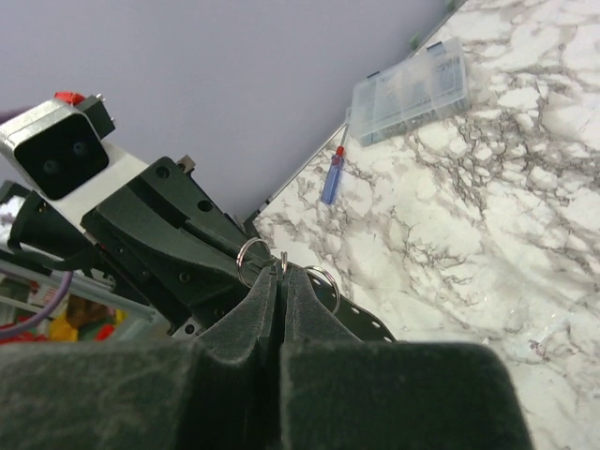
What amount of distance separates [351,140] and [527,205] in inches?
13.91

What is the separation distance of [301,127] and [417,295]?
451 millimetres

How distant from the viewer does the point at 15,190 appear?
448mm

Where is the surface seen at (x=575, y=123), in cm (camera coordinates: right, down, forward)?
(34.3, -13.2, 45.7)

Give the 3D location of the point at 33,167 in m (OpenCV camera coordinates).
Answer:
(-0.140, -0.031, 0.188)

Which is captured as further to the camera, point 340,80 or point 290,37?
point 340,80

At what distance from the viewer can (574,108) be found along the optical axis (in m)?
0.467

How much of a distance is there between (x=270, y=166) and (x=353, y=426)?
2.589ft

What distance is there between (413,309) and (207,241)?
0.350m

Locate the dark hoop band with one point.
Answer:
[375,326]

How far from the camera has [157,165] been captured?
21.3cm

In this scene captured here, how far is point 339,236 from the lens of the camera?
2.010 feet

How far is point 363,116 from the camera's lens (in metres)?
0.672

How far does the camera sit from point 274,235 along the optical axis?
72.1cm

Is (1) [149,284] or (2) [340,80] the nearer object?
(1) [149,284]

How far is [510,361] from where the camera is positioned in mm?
381

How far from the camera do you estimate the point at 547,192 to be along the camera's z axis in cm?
43.8

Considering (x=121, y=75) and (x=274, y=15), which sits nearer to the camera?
(x=121, y=75)
